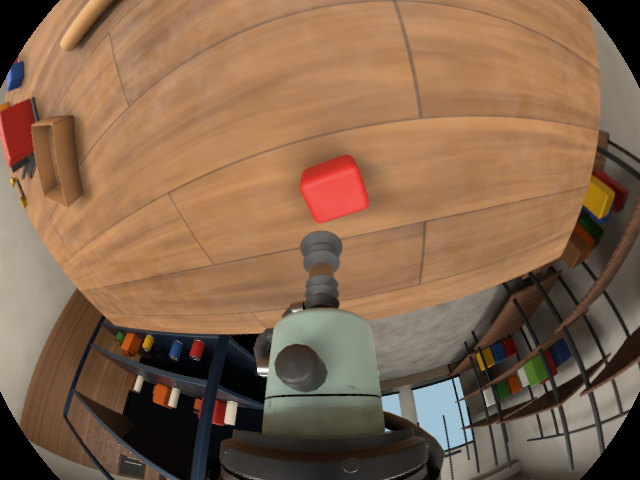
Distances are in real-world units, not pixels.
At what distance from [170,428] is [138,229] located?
87.64 inches

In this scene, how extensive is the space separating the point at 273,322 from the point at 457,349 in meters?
3.823

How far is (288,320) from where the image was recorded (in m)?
0.069

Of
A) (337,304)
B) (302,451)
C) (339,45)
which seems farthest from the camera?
(339,45)

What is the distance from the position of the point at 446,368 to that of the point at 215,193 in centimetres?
488.2

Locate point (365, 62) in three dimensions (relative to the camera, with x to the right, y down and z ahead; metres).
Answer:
(0.045, -0.174, 0.155)

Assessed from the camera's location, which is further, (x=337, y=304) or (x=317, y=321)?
(x=337, y=304)

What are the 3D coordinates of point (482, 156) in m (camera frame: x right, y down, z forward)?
(0.212, -0.109, 0.206)

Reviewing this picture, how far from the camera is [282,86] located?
172mm

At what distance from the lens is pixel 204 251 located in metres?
0.305

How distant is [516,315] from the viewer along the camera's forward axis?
1703 mm

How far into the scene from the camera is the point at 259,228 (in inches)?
10.97

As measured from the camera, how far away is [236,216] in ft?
0.874

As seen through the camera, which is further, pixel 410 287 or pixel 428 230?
pixel 410 287

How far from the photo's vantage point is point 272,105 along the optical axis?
0.604 feet

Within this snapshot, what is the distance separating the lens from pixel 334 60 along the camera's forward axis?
155 millimetres

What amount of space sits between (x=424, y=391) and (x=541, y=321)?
2538 mm

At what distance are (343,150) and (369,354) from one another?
0.670 feet

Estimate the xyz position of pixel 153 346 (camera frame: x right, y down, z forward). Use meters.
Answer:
(-1.514, 0.969, 1.351)

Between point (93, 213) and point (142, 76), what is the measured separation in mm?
299

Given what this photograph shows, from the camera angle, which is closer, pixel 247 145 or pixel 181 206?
pixel 247 145

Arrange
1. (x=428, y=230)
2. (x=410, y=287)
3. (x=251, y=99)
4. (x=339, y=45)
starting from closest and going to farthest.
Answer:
(x=339, y=45), (x=251, y=99), (x=428, y=230), (x=410, y=287)

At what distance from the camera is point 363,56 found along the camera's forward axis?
0.151 meters
